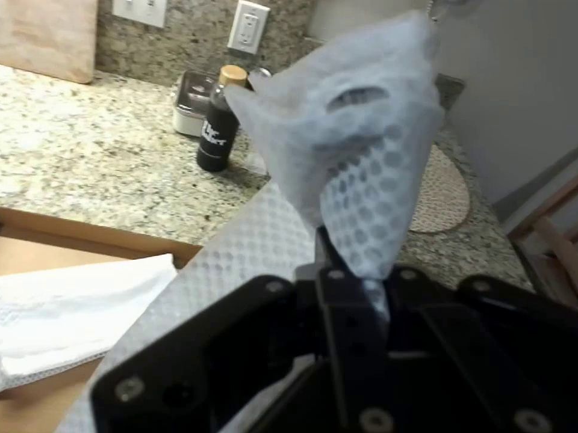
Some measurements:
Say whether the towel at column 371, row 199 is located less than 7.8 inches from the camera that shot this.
yep
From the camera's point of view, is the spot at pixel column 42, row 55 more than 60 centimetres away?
yep
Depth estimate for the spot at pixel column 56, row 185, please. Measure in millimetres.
809 millimetres
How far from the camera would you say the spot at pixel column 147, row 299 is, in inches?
26.6 inches
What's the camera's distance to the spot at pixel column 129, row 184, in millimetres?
866 millimetres
